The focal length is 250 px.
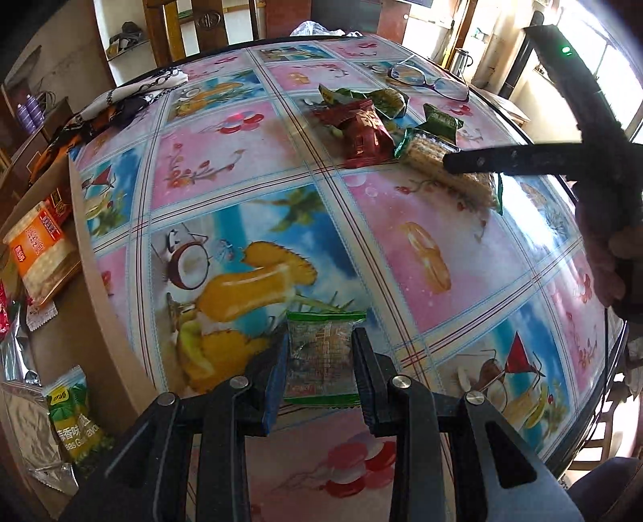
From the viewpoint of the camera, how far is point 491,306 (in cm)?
14.4

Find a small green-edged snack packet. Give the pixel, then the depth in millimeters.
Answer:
[323, 353], 116 millimeters

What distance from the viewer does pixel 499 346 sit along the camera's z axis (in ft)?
0.432

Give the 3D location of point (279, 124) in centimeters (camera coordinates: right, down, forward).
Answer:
(-4.0, -14.0, 20.6)

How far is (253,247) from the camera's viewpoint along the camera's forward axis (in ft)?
0.492

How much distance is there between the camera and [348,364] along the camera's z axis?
11.2 cm

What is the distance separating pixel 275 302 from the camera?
0.137 meters

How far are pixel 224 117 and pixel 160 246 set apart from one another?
0.525ft

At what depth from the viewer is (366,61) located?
1.056 feet

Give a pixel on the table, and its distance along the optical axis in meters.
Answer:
(249, 160), 0.183 meters

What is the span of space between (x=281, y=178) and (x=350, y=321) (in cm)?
11.9

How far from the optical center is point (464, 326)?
5.40 inches

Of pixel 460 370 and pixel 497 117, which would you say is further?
pixel 497 117

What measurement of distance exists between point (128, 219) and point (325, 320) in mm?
176

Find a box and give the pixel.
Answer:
[52,276]

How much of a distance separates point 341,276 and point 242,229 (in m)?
0.072

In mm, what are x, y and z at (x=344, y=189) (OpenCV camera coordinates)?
(17, -59, 174)

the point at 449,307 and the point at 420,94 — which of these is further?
the point at 420,94

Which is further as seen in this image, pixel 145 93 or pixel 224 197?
pixel 145 93

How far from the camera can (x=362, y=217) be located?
16.4 centimetres
